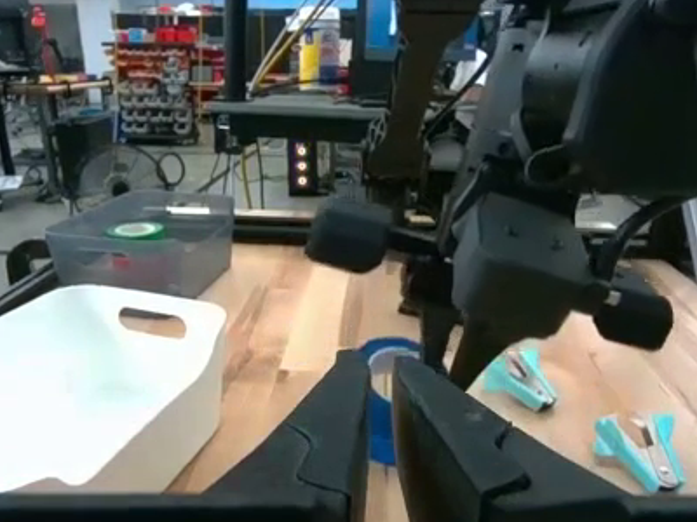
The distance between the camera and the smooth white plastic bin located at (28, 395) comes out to 366 mm.
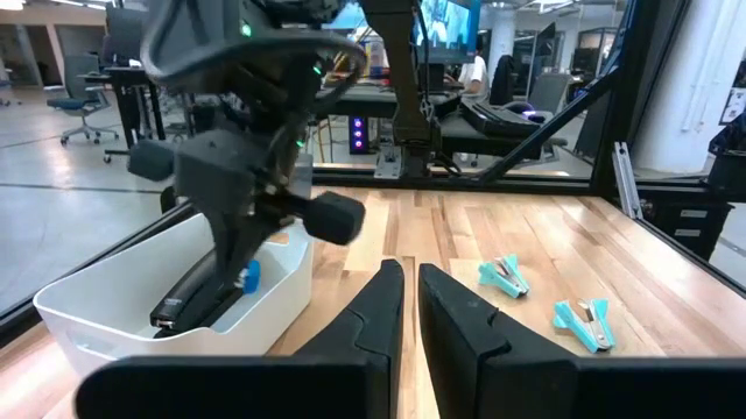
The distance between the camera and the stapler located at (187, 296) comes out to 341 mm.
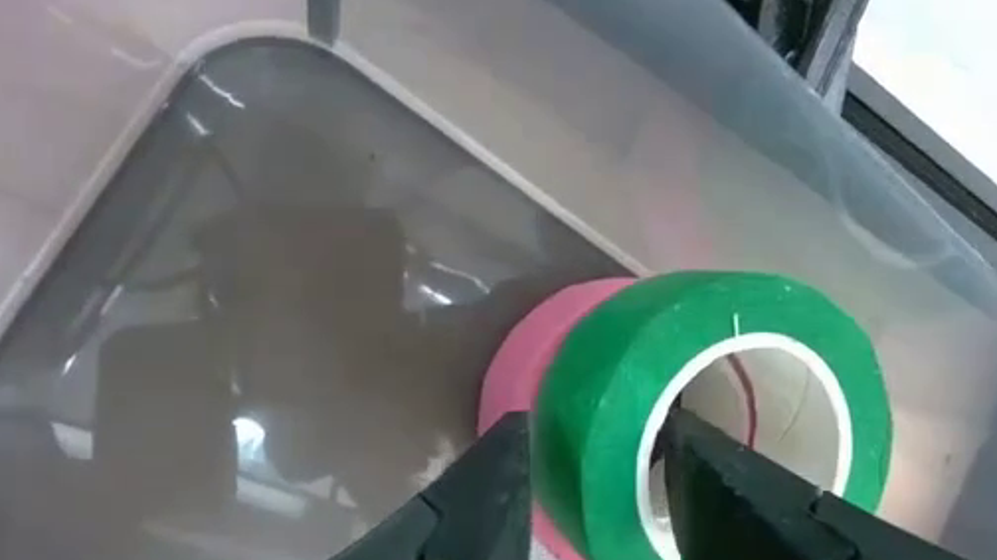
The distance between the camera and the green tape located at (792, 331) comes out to 107 mm.
